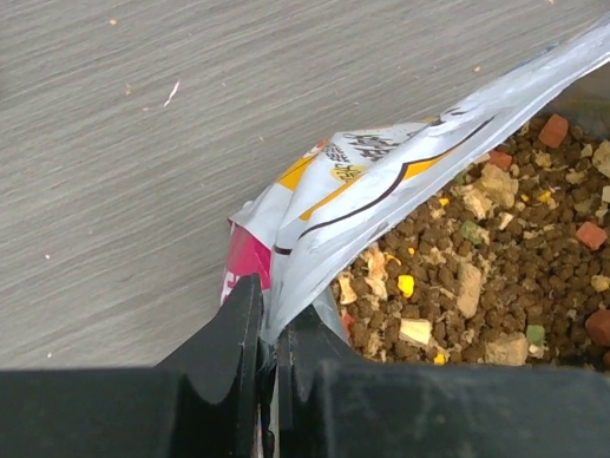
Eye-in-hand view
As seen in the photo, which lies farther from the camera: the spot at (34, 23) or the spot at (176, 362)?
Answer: The spot at (34, 23)
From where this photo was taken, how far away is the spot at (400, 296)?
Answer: Roughly 14.4 inches
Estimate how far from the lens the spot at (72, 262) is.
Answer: Roughly 14.9 inches
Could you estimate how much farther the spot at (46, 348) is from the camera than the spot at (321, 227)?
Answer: Roughly 9.8 inches
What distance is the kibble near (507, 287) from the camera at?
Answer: Roughly 14.4 inches
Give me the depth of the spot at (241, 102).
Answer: Roughly 16.2 inches
